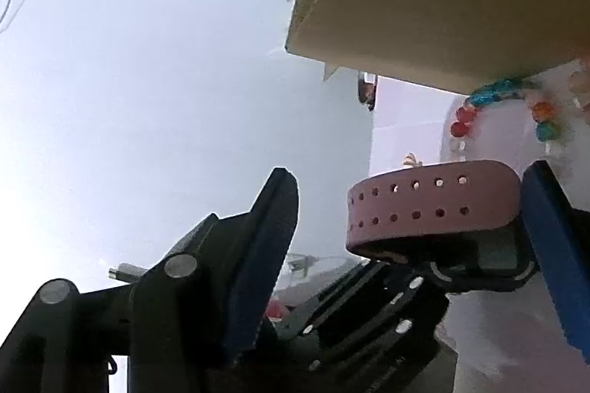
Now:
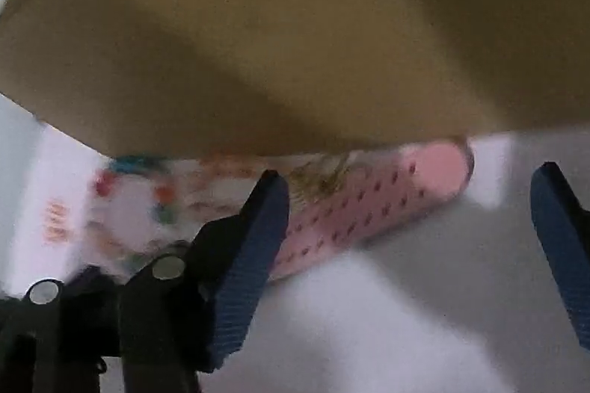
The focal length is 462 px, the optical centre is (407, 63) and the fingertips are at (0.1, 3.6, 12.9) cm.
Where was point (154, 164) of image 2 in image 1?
[521, 83]
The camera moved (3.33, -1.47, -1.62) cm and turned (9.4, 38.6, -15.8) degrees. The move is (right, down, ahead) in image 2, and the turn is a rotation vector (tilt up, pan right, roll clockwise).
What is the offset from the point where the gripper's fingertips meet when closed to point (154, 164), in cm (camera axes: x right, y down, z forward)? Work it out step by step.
In image 1: (521, 83)
Lens distortion: too large to triangulate
Estimated depth: about 22.1 cm
Right of the camera: about -13.8 cm
Down from the camera: about 5.5 cm
Offset = (right, down, depth) - fingertips = (-13.8, 5.5, 22.1) - (0.1, 3.6, 12.9) = (-13.9, 1.9, 9.2) cm
Between the fingers? no
